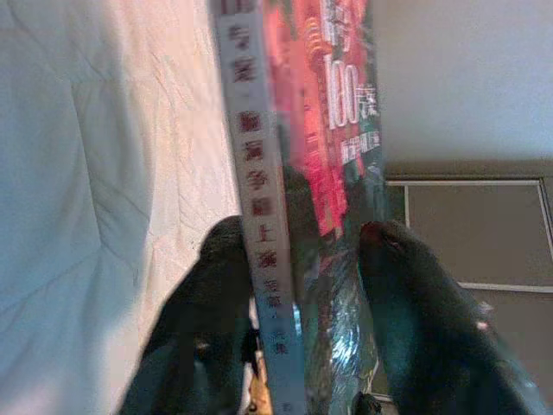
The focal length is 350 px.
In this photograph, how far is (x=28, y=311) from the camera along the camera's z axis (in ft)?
0.519

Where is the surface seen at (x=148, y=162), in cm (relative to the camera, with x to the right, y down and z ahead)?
(-9.0, -3.3, 24.1)

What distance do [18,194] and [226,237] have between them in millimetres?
119

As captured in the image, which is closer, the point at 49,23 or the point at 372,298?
the point at 372,298

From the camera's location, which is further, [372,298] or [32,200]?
[32,200]

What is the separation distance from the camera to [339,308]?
11.6 centimetres

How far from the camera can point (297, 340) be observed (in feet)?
0.281

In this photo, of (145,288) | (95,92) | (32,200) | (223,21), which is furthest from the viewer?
(145,288)

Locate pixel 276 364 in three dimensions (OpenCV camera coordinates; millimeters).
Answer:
(-1, 39, 88)

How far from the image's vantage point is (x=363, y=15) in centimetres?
15.9

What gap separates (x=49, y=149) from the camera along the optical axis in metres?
0.163

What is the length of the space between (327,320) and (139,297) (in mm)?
174

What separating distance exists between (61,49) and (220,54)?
0.145 meters

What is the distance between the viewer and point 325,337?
3.92 inches

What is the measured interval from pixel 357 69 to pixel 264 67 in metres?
0.091

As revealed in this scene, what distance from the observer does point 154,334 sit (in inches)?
2.58

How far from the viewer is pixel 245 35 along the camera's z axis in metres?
0.065

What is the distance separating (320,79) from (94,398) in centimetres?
21.7

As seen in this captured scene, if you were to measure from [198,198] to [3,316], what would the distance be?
18.6 cm

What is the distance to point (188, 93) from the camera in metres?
0.293

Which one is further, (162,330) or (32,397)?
(32,397)

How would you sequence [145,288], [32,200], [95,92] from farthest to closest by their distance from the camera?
1. [145,288]
2. [95,92]
3. [32,200]

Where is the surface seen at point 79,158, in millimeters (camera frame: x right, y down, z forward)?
(-104, -26, 181)
